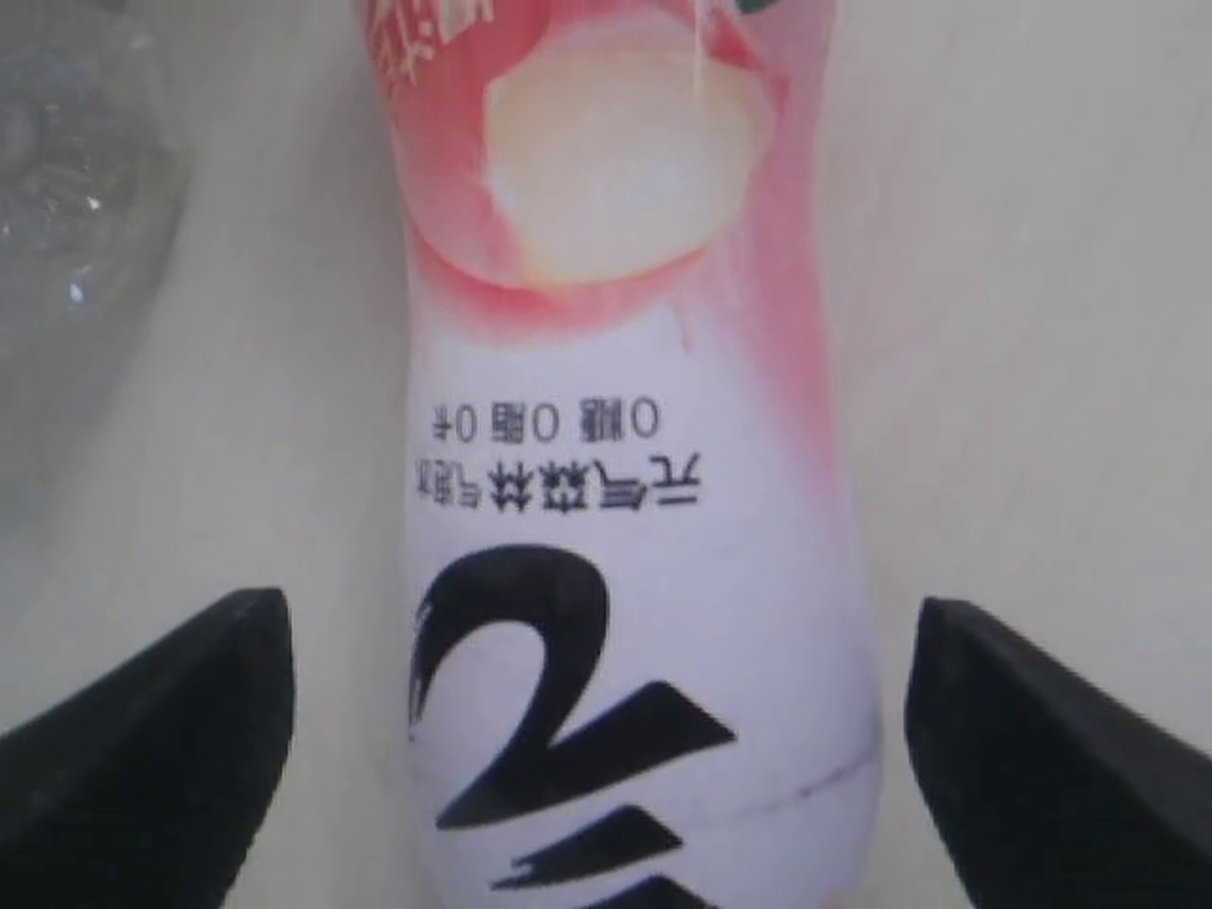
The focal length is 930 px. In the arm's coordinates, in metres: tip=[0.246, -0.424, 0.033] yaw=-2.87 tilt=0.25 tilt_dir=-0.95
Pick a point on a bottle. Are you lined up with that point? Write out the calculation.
Bottle: at (646, 692)
Where the gripper would land: (615, 660)
Error right in the picture ≈ 0.004 m
Error up in the picture ≈ 0.004 m
Picture right, in the arm's axes = (cos(yaw), sin(yaw)) = (cos(-2.87), sin(-2.87)) = (-0.963, -0.268)
Picture up, in the arm's axes = (-sin(yaw), cos(yaw)) = (0.268, -0.963)
Move = error right * picture right + error up * picture up = 0.004 * (-0.963, -0.268) + 0.004 * (0.268, -0.963) = (-0.003, -0.005) m
Target = tip + move = (0.246, -0.424) + (-0.003, -0.005) = (0.243, -0.429) m
Distance to move = sqrt((-0.003)^2 + (-0.005)^2) = 0.006 m
Lined up (within 0.02 m)? 0.006 < 0.02, so yes
